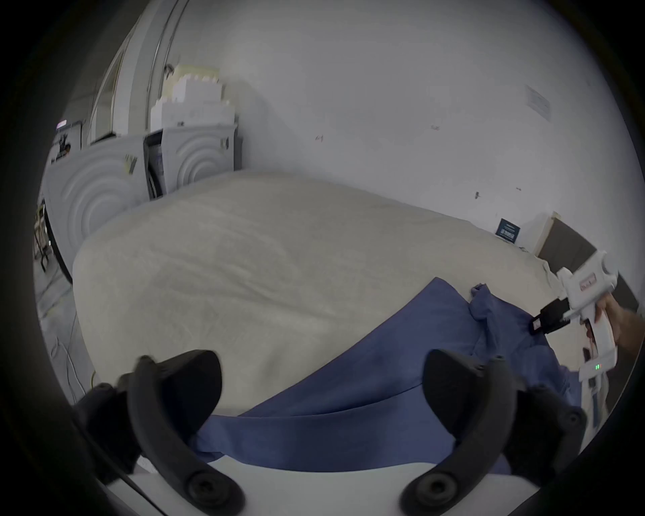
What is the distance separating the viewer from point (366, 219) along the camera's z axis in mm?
598

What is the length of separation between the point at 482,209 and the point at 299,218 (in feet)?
3.47

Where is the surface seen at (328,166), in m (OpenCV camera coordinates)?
(0.031, -0.559, 1.075)

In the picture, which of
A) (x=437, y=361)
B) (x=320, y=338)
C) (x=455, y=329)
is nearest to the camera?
(x=437, y=361)

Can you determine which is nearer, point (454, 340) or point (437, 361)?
point (437, 361)

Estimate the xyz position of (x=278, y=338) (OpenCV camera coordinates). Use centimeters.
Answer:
(-5.6, 10.2, 22.4)

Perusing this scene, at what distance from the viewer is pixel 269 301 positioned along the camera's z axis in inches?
10.79

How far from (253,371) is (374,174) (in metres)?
1.09

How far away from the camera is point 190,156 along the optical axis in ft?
2.60

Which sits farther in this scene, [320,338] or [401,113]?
[401,113]

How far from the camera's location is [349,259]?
39.2 centimetres

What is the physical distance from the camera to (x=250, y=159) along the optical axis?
1231 mm

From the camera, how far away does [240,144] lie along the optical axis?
3.915 feet

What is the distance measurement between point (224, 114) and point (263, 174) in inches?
22.82

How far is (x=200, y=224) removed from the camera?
0.44 metres

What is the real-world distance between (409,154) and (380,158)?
0.538 ft

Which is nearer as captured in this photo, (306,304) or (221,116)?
(306,304)

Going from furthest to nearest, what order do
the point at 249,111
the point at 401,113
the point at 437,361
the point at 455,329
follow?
the point at 249,111 → the point at 401,113 → the point at 455,329 → the point at 437,361

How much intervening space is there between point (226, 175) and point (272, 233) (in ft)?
2.51

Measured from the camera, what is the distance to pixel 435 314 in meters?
0.28

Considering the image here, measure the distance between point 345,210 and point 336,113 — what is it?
0.72 m

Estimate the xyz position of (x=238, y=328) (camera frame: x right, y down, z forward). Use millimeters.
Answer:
(-113, 92, 226)

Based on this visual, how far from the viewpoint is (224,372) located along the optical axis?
173 mm
